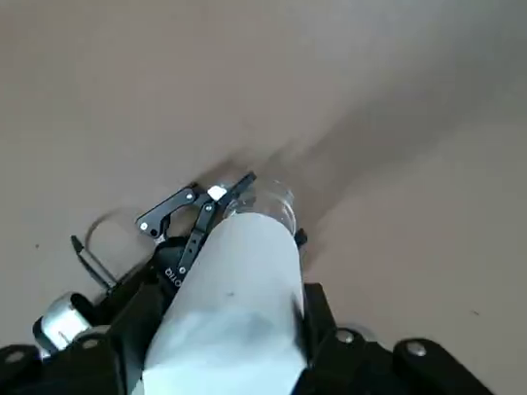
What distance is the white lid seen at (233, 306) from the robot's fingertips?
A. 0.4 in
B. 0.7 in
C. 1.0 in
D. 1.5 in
D. 1.5 in
